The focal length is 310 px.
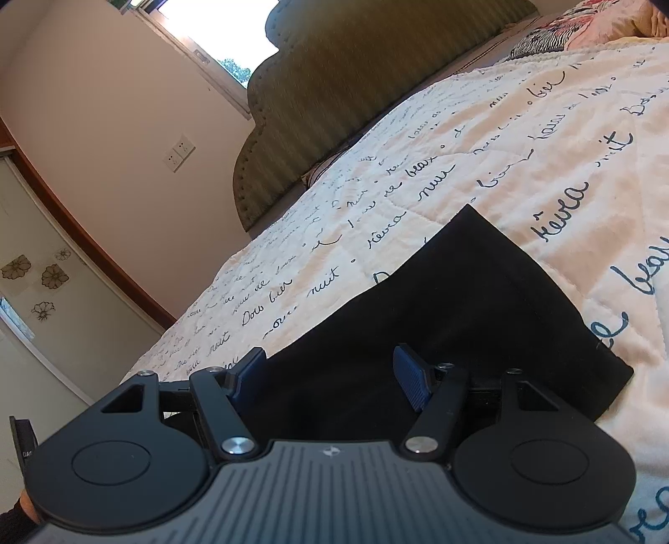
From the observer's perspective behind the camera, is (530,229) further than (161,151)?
No

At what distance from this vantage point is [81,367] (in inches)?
40.32

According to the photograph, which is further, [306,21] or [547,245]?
[306,21]

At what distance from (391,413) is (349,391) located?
0.086 feet

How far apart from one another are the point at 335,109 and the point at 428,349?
142.4 centimetres

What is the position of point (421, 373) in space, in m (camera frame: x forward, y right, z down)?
(0.099, 0.030, 0.031)

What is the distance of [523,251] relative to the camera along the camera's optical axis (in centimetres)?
13.1

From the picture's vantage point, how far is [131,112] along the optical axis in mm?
1226

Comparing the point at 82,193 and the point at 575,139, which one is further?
the point at 82,193

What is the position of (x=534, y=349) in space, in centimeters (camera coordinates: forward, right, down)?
(9.6, 7.4, 2.5)

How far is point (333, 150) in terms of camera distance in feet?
4.519

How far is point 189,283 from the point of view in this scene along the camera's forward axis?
166.0 centimetres

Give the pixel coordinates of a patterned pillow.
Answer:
(548,33)

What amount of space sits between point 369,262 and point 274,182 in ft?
4.259

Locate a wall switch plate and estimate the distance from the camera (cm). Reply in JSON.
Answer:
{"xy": [182, 150], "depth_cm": 135.2}

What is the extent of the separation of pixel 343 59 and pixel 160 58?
95.2 cm

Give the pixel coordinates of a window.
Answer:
[218,33]

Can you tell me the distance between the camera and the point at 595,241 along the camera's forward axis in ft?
0.333

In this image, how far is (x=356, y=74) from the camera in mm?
1230

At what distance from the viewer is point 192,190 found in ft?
4.732
